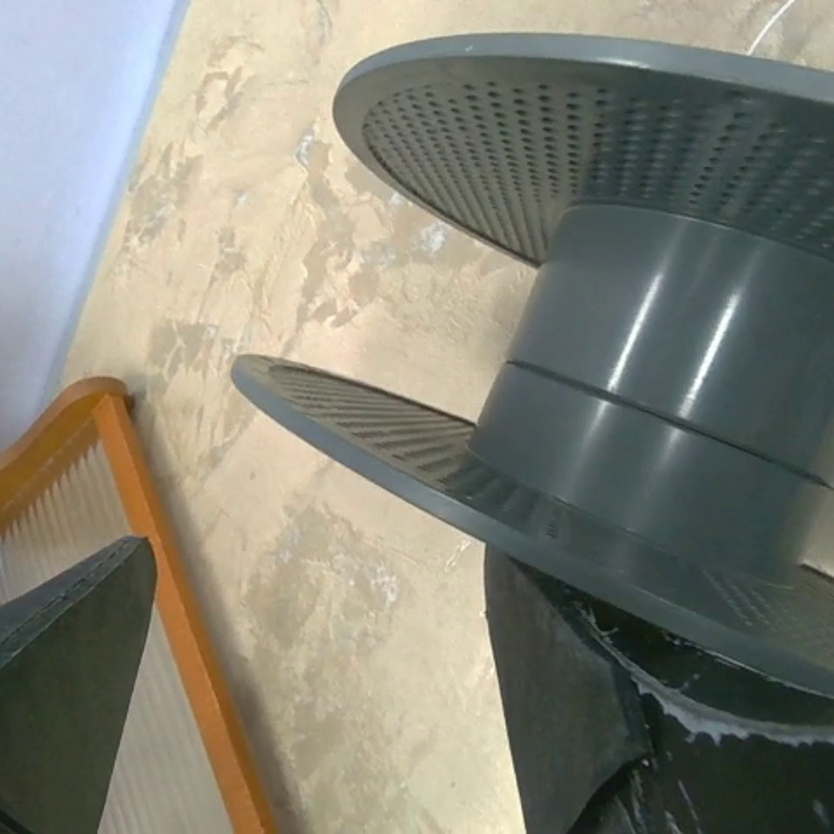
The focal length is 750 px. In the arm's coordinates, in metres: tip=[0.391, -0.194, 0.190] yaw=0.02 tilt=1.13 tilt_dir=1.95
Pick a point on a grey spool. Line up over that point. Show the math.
Grey spool: at (800, 233)
Where the gripper would land: (603, 553)
Offset right in the image ≈ 0.087 m
Offset up in the image ≈ 0.045 m
Image right, in the arm's axes = (cos(yaw), sin(yaw)) = (cos(0.02), sin(0.02)) = (1.000, 0.020)
Image up, in the arm's axes = (-sin(yaw), cos(yaw)) = (-0.020, 1.000)
Move = offset right × image right + offset up × image up = 0.087 × (1.000, 0.020) + 0.045 × (-0.020, 1.000) = (0.086, 0.047) m
Target = tip + move = (0.391, -0.194) + (0.086, 0.047) = (0.477, -0.147) m
Distance to move = √(0.086² + 0.047²) = 0.098 m
Lined up already (within 0.02 m)? 0.098 ≥ 0.02, so no
